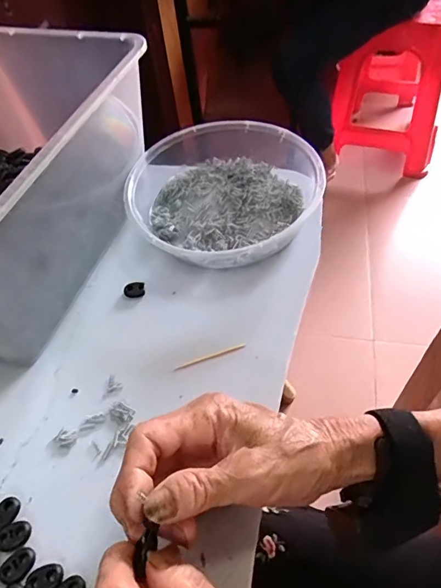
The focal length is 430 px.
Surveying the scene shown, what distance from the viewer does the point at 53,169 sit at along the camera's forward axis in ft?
1.421

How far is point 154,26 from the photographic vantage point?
1332 millimetres

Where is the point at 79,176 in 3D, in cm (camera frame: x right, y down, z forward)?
(-14.5, -12.1, 43.8)

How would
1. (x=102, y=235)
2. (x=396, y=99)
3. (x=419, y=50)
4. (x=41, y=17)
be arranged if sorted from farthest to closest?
(x=396, y=99)
(x=419, y=50)
(x=41, y=17)
(x=102, y=235)

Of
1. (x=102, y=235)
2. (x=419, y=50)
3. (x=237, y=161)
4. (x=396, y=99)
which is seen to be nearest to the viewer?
(x=102, y=235)

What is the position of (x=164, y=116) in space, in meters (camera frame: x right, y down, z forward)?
(-0.206, -0.657, 1.581)

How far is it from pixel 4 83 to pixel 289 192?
0.349m

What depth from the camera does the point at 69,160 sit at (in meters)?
0.452

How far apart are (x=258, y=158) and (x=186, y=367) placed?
260mm

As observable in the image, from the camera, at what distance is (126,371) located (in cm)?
34.2

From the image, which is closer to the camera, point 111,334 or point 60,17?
point 111,334

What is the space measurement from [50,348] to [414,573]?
0.373 metres

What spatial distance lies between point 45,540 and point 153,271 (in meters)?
0.223

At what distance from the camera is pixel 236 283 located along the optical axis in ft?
1.248

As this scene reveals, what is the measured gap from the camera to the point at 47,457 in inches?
11.94

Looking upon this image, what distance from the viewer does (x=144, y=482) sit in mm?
217

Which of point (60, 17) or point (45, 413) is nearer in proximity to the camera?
point (45, 413)

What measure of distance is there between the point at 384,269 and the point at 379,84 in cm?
85.8

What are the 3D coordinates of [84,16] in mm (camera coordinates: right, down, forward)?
(-375, -766, 1180)

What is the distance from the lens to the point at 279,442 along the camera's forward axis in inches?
9.00

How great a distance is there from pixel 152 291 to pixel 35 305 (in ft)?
0.326

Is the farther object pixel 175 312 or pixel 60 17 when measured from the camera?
pixel 60 17

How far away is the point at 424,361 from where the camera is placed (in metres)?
0.749
